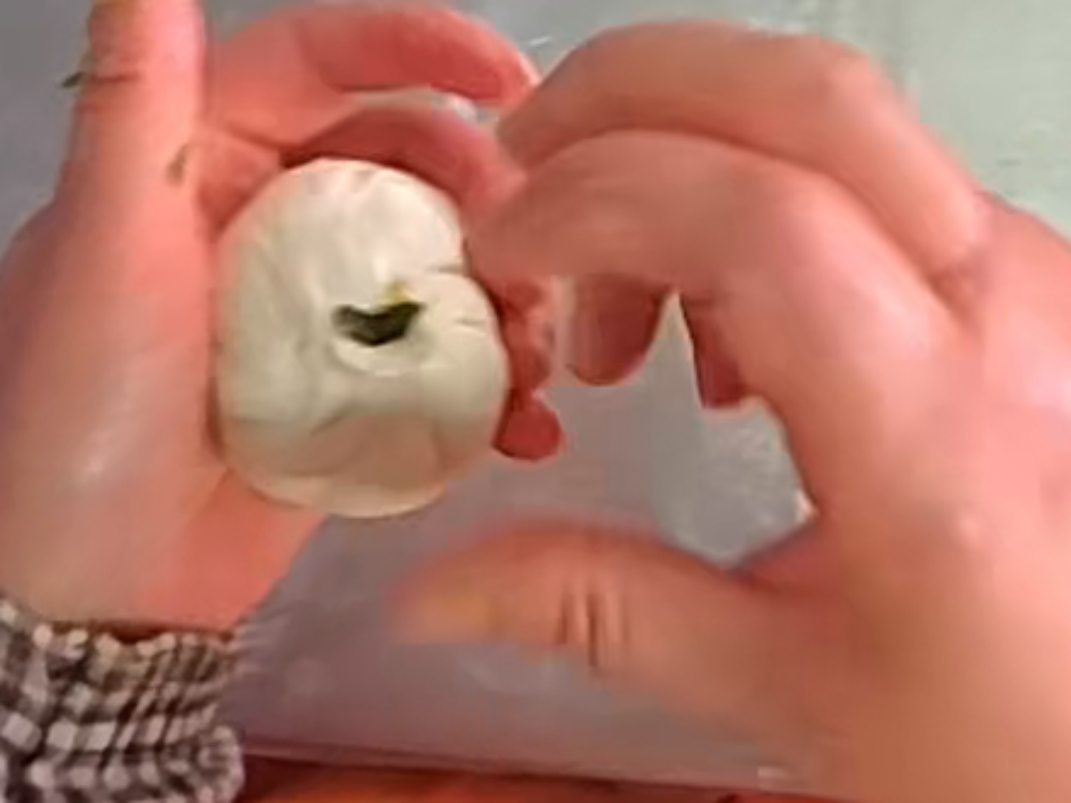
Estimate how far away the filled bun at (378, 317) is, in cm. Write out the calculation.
Edges: (360, 160), (360, 521)
Actual span ≈ 5.6 cm
Apparent span = 521 - 160 = 361 px
Focal length ≈ 1720 px
Distance = focal length * actual span / apparent span = 1720 * 5.6 / 361 = 26.7 cm
